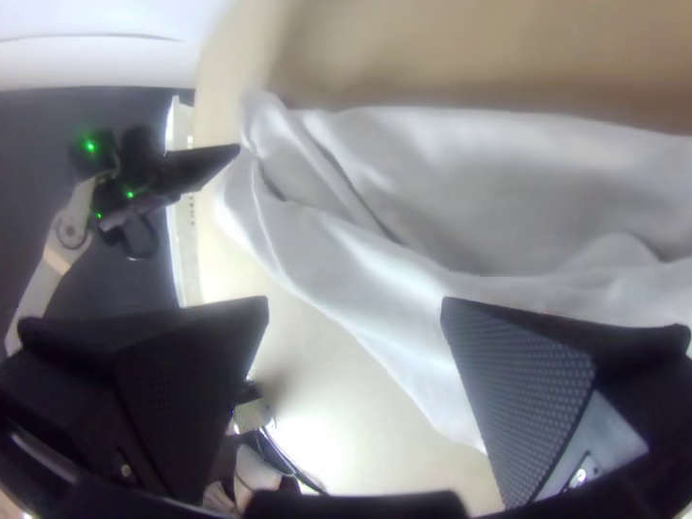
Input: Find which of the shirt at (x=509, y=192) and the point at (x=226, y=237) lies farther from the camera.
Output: The more distant is the point at (x=226, y=237).
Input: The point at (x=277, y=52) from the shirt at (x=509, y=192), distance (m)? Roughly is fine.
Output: Straight line: 0.31 meters.
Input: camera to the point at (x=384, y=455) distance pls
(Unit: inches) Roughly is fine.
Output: Around 11 inches.
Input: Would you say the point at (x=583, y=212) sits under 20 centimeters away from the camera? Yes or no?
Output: yes
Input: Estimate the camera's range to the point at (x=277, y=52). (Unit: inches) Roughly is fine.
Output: The depth is 13 inches.
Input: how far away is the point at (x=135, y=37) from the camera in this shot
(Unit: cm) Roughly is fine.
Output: I'd say 76 centimeters.
